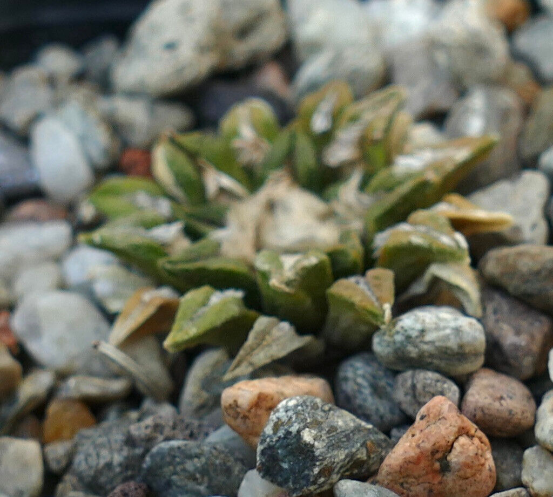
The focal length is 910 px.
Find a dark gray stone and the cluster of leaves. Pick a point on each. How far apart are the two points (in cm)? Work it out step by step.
Dark gray stone: pixel (368, 391), depth ≈ 7.8 cm
Cluster of leaves: pixel (297, 227), depth ≈ 9.2 cm
Offset in the image plane ≈ 1.6 cm
Depth offset = 9.2 − 7.8 = 1.4 cm
Total distance = √(offset in the image plane² + depth offset²) = √(1.6² + 1.4²) = 2.1 cm
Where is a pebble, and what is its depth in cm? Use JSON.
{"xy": [431, 341], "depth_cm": 7.5}
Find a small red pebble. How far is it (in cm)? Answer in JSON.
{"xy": [135, 162], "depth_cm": 11.1}
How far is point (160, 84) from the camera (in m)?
0.11
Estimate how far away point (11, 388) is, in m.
0.09
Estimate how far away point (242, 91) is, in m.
0.11
